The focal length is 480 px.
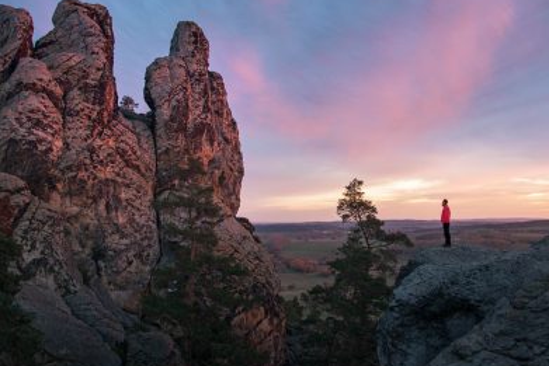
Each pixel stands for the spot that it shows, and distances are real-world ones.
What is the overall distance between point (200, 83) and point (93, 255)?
23.8 meters

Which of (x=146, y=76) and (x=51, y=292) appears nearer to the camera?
(x=51, y=292)

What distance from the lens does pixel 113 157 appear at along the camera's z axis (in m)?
46.1

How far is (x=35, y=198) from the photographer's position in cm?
3901

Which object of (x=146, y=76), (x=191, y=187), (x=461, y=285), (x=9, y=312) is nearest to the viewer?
(x=9, y=312)

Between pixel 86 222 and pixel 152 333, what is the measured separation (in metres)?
12.8

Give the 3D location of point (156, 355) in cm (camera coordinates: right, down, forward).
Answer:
(-764, 1142, 3374)

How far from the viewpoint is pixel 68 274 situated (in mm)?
37777

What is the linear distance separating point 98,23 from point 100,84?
29.8 feet

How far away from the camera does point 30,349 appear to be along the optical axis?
12.6 m

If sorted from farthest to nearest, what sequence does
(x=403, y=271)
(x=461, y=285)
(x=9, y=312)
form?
(x=403, y=271) → (x=461, y=285) → (x=9, y=312)

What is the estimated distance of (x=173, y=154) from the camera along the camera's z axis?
5080 centimetres

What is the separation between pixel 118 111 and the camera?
50811 mm

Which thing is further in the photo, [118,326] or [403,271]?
[118,326]

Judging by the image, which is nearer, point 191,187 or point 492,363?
point 492,363

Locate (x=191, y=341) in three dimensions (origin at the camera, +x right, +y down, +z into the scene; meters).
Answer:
(-4.86, 9.58, 30.50)

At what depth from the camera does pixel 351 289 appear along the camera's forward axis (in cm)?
3482

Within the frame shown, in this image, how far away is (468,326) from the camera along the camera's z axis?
19.9 meters

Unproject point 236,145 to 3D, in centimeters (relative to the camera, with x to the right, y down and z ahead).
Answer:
(-462, -498, 6250)

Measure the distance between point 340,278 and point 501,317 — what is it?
45.9ft

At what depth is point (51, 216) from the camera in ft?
126

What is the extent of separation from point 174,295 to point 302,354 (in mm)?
16711

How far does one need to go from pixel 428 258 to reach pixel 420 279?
9.85 ft
